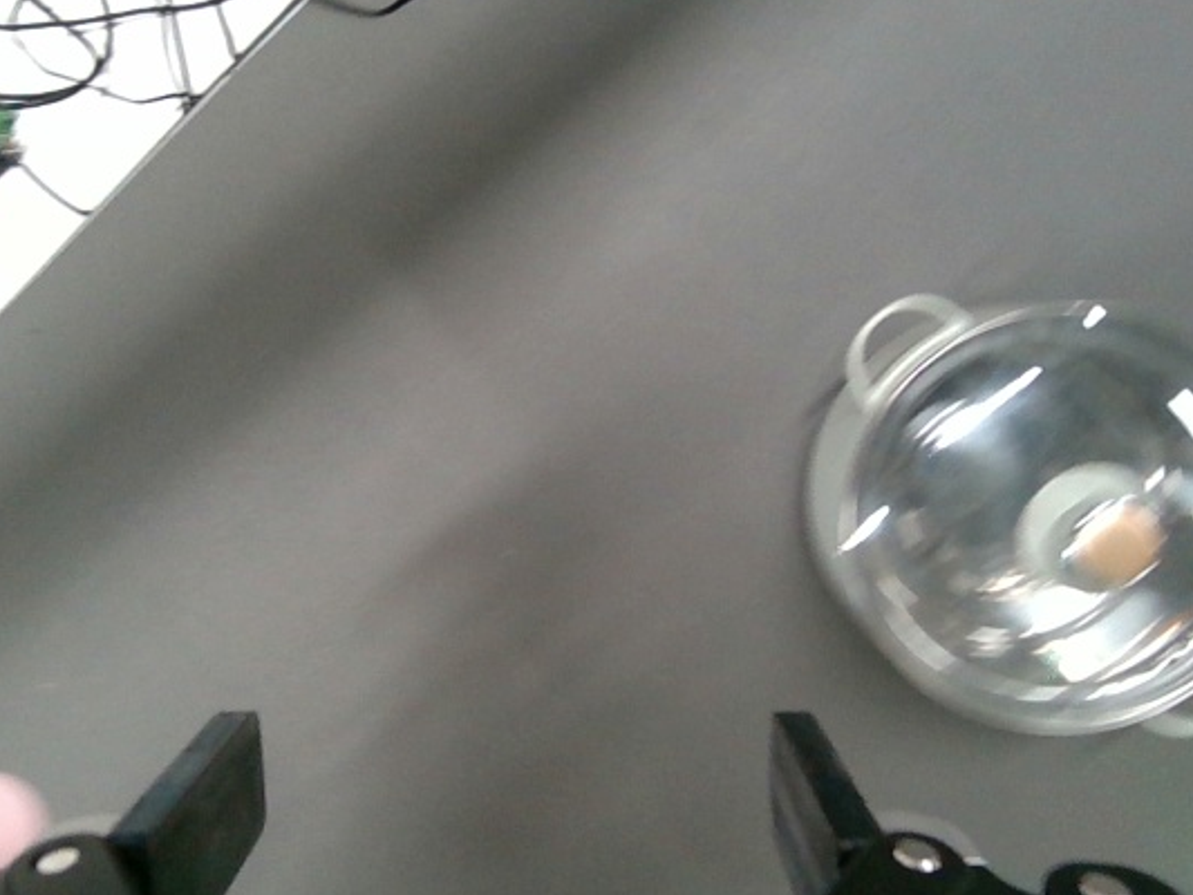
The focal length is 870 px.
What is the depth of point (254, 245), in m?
0.653
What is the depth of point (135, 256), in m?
0.665
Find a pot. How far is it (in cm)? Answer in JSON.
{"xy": [1035, 506], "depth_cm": 44.3}
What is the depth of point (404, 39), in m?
0.627
